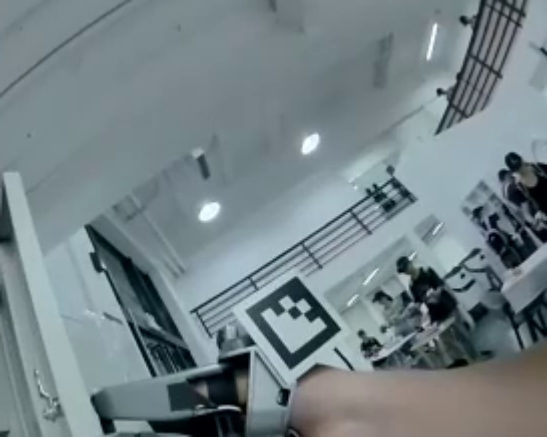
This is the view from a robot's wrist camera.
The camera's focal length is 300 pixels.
> Point [101, 71] or point [215, 295], farther from camera?
point [215, 295]
> Which is nearer to us in this shot, point [233, 23] or point [287, 179]?
point [233, 23]
> Okay, how far behind point [57, 11] does point [17, 169] sit? Give it in meters. No need to be exact. Leave out the unit.
0.2
> please estimate depth for point [375, 243]
Give it in meters. No need to be exact. Leave out the unit.
7.2
> I'd like to know the distance between point [17, 169] and point [101, 71]. Give it in meters. No need to be exact. Leave out the unit.
0.6
